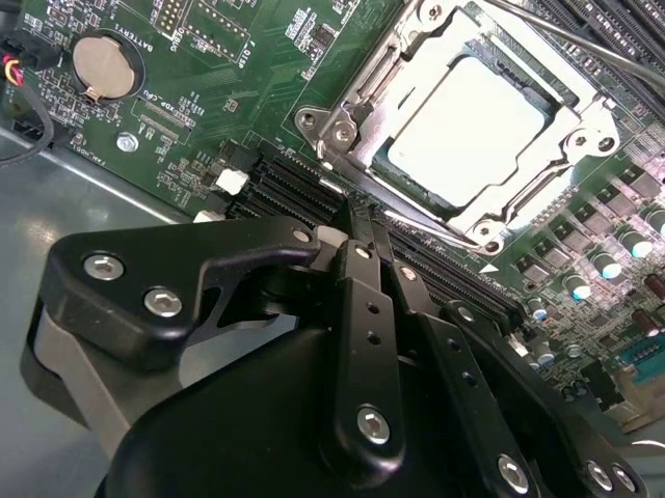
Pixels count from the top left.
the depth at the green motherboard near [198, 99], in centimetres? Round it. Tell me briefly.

Looks like 15 cm.

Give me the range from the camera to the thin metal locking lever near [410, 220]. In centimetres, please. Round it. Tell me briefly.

Around 17 cm.

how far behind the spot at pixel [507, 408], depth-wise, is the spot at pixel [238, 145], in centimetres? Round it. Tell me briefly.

6 cm behind.

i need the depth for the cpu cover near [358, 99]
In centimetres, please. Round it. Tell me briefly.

14 cm, roughly.

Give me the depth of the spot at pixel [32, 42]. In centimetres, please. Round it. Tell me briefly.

Its depth is about 13 cm.

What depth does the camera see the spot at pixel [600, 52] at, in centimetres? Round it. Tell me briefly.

Close to 13 cm.

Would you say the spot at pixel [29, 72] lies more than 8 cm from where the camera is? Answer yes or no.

Yes

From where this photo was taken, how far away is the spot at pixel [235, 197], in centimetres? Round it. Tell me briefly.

About 15 cm.

